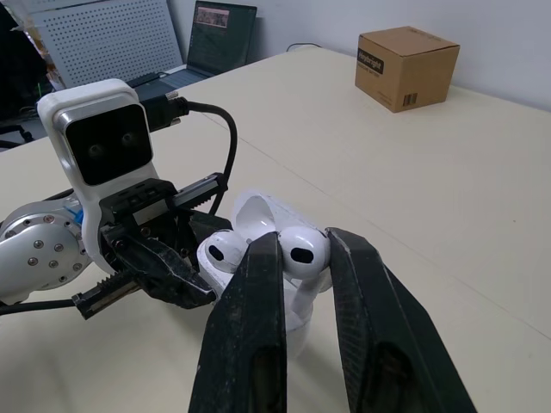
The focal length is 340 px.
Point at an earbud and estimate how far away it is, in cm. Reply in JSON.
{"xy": [226, 247], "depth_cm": 13.1}
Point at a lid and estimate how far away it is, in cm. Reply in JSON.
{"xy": [406, 40], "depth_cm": 53.4}
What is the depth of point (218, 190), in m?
0.217
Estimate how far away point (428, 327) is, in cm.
6.4
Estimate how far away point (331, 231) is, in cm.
9.6
